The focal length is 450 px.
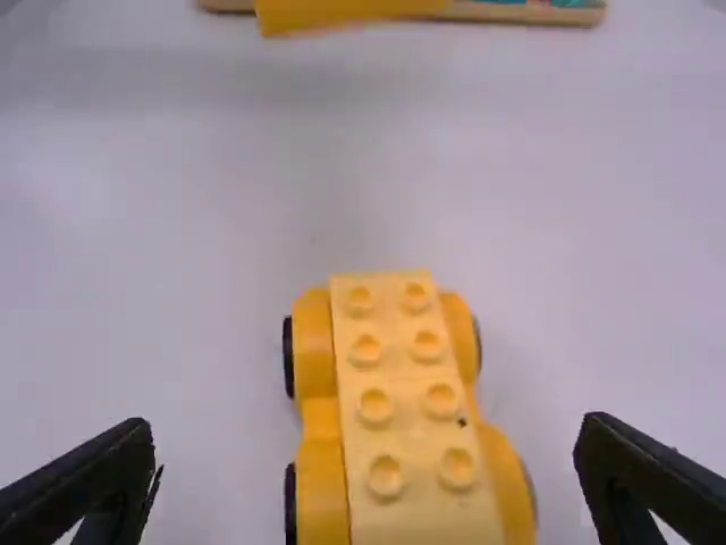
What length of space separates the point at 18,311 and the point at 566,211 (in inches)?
9.81

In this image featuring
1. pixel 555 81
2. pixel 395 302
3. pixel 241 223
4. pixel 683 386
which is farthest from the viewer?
pixel 555 81

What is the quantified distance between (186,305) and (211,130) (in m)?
0.129

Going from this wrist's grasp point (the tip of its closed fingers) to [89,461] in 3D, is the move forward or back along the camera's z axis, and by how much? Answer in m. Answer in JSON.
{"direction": "back", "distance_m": 0.021}

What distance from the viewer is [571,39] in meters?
0.387

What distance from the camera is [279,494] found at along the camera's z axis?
0.133 meters

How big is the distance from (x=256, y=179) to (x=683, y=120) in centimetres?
28.9

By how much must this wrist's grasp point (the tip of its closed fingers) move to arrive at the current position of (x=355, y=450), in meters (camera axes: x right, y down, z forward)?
(-0.003, 0.005, 0.007)

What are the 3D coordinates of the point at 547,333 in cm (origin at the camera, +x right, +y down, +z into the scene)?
(7.3, 2.2, 17.7)

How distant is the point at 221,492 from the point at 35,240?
144mm

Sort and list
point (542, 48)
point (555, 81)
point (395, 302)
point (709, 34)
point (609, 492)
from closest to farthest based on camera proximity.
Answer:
point (609, 492) < point (395, 302) < point (555, 81) < point (542, 48) < point (709, 34)

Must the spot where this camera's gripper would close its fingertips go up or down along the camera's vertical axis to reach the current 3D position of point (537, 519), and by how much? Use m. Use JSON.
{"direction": "down", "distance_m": 0.038}

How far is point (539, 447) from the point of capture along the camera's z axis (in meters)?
0.147

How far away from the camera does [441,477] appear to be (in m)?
0.096

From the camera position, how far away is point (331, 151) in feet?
0.822

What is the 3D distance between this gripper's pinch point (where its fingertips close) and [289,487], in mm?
27

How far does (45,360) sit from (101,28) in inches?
11.95

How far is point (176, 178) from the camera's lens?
0.746ft

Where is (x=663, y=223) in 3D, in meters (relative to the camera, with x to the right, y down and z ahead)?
(0.154, -0.028, 0.227)

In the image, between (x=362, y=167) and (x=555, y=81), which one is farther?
(x=555, y=81)

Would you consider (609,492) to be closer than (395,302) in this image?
Yes

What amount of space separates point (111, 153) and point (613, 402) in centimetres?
26.5

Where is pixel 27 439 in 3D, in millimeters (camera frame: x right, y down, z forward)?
(-106, 51, 139)

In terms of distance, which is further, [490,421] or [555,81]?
[555,81]

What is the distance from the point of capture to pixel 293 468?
111mm

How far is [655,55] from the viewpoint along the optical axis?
14.82 inches

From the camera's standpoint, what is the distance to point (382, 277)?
0.139 m
